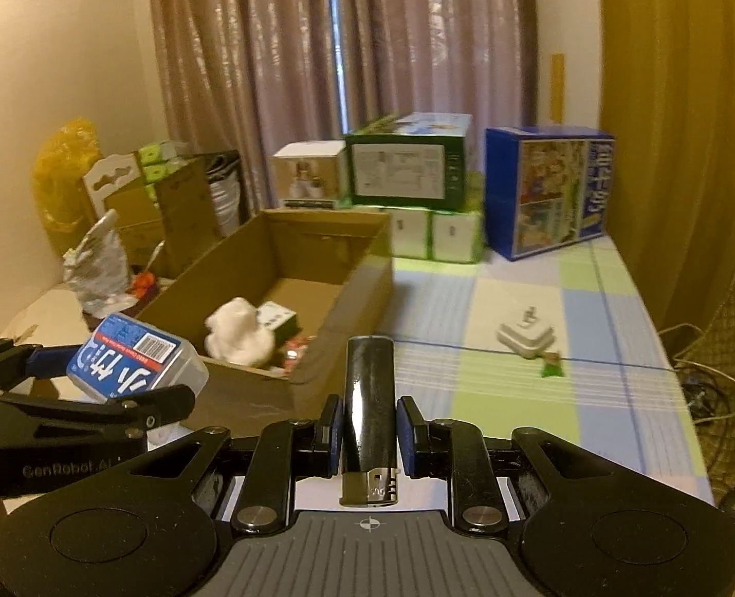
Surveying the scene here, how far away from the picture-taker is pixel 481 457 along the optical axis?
2.97 inches

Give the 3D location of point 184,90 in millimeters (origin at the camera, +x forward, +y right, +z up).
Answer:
(1687, -982, 1130)

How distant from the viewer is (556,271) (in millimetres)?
625

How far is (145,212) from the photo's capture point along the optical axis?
117.5 cm

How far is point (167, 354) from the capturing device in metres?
0.179

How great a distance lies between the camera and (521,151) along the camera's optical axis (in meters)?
0.551

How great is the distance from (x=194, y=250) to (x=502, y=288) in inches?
48.99

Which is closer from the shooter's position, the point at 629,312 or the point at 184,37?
the point at 629,312

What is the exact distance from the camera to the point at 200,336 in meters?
0.476

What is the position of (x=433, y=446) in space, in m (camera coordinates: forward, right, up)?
(0.094, 0.017, -0.038)

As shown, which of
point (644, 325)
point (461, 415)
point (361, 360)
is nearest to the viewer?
point (361, 360)

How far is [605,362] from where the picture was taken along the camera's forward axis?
1.431ft

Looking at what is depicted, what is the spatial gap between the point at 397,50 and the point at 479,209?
1.131 m

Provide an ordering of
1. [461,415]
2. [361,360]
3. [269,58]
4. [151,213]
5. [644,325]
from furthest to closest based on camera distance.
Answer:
[269,58] > [151,213] > [644,325] > [461,415] > [361,360]

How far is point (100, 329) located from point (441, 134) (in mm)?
544

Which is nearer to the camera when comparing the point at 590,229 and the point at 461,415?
the point at 461,415

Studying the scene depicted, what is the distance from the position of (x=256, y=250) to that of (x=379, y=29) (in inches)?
50.62

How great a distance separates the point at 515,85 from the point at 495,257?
1.074 metres

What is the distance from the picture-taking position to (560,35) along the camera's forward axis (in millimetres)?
832

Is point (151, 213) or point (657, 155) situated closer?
point (657, 155)

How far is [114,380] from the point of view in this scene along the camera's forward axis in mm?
168

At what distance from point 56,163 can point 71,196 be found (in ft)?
0.546

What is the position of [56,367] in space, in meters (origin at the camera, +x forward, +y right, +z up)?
(0.176, -0.191, -0.040)
